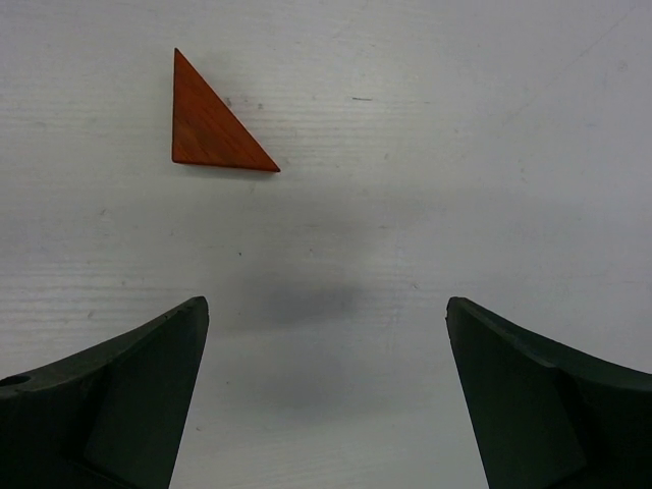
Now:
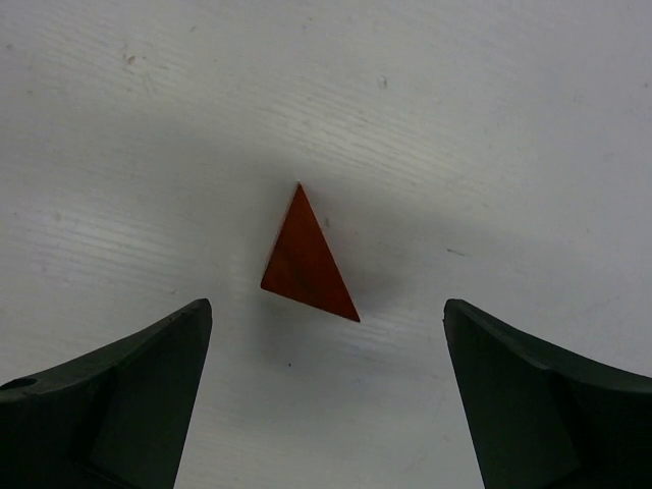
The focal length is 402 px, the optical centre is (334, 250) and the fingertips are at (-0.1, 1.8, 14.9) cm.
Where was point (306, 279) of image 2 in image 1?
[215, 141]
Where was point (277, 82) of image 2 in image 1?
out of view
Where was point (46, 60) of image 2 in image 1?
out of view
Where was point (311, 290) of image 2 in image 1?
[224, 152]
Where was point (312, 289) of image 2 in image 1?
[224, 151]
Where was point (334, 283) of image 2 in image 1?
[244, 141]
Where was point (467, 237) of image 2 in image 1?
[367, 81]
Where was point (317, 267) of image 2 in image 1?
[221, 127]
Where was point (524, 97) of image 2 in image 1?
out of view
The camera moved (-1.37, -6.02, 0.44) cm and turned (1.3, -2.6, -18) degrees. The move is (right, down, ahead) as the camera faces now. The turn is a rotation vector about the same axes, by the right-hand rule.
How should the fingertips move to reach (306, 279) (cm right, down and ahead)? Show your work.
In image 1: (215, 141)
Lens distortion: small
Without the rotation = (215, 141) rotated by (-1.3, 2.6, 18) degrees = (272, 124)
Disparity in y = 124 - 279 = -155 px
Pixels from centre = 124 - 250 = -126 px
Depth = (focal length · move down - pixels from centre · move ahead) / disparity = (402 · (-6.02) - (-126) · 0.44) / (-155) = (-2420.04 - (-55.44)) / (-155) = -2364.6 / (-155) = 15.3 cm
Right of the camera = (x - centre x) · depth / focal length = (306 - 334) · 15.3 / 402 = -1.1 cm
Down from the camera = (y - centre y) · depth / focal length = (279 - 250) · 15.3 / 402 = 1.1 cm
Offset = (right, down, depth) - fingertips = (-1.1, 1.1, 15.3) - (-0.1, 1.8, 14.9) = (-1.0, -0.7, 0.4) cm
Between the fingers? maybe
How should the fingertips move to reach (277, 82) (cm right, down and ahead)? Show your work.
In image 1: out of view, so can't triangulate
Depth ≈ 15.8 cm
Right of the camera = (x - centre x) · depth / focal length = (277 - 334) · 15.8 / 402 = -2.2 cm
Down from the camera = (y - centre y) · depth / focal length = (82 - 250) · 15.8 / 402 = -6.6 cm
Offset = (right, down, depth) - fingertips = (-2.2, -6.6, 15.8) - (-0.1, 1.8, 14.9) = (-2.1, -8.4, 0.9) cm
Between the fingers? no
